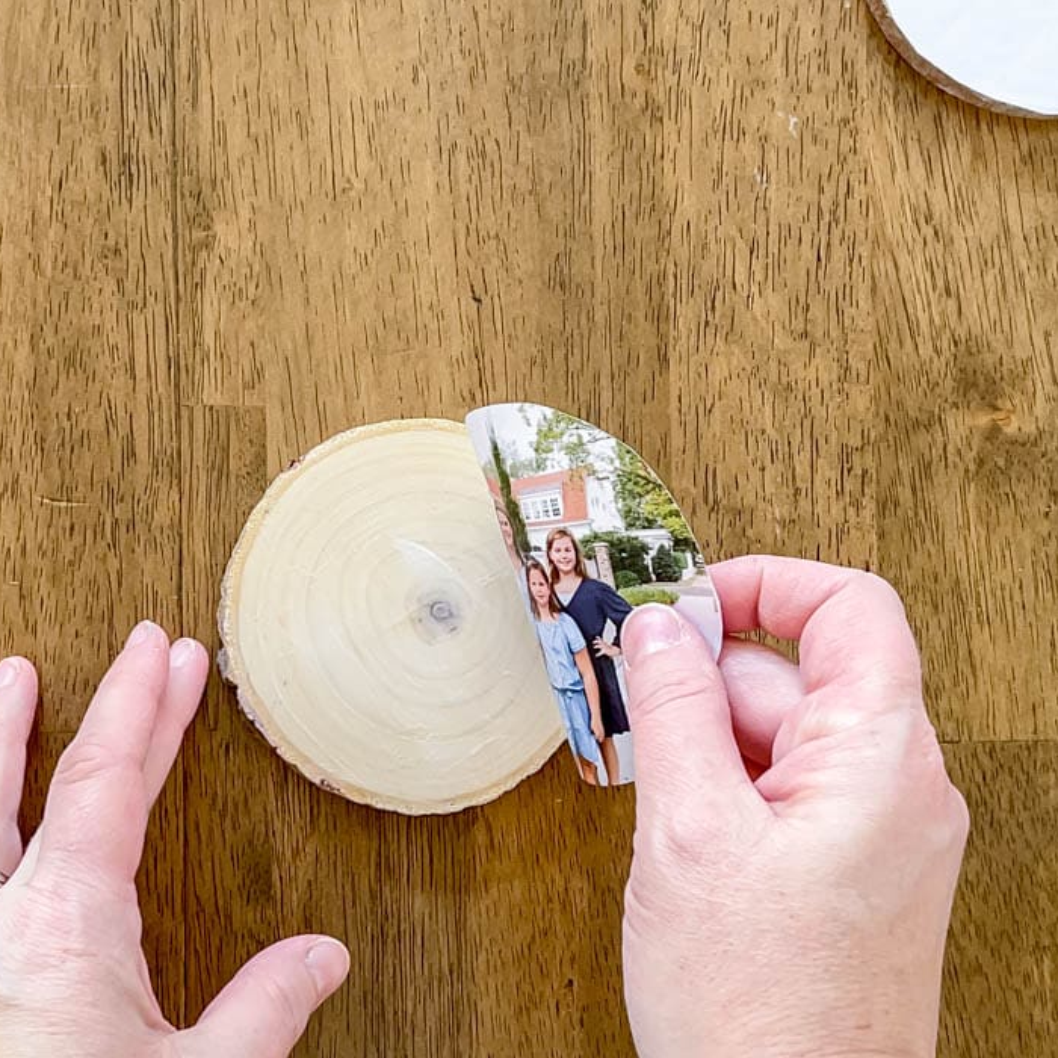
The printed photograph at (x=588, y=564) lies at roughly 0.458 meters from the camera.
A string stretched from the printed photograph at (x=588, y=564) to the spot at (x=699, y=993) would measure 0.110 meters.
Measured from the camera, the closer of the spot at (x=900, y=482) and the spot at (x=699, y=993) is the spot at (x=699, y=993).
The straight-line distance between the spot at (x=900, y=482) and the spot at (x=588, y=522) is 0.117 meters.
